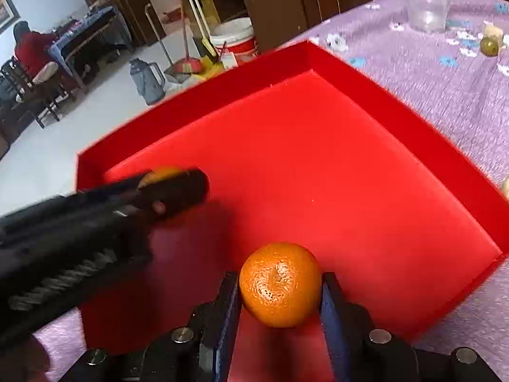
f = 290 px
Report the depth value at the tangerine at (x=280, y=285). (Unit: millimetres)
Not visible? Then just say "null".
=> 108
Find the red box and give the pixel. Not visible? Then just say "null".
=> (x=377, y=180)
Do you have the tabletop in sight?
=> yes
